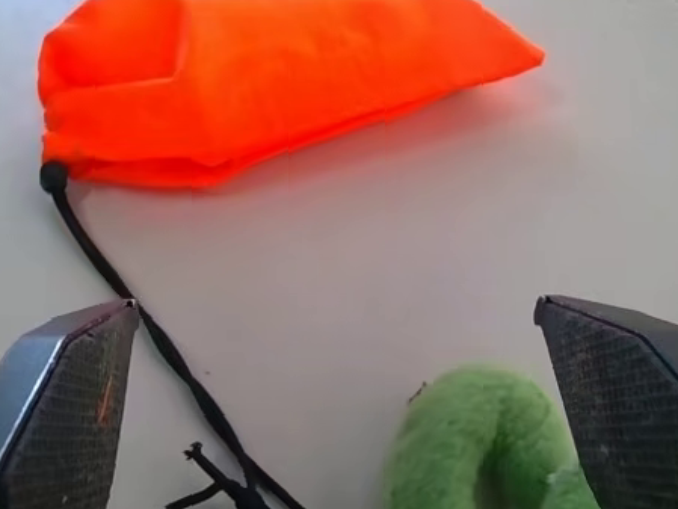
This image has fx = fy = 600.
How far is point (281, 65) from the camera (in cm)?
21.4
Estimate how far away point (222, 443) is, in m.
0.154
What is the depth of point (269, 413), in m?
0.158
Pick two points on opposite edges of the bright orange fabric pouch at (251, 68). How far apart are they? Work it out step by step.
Physical size ~ 17.9 cm
Opposite edges: (43, 102), (509, 27)
Size in the image = sqrt((509 - 43)**2 + (102 - 27)**2) = 472 px
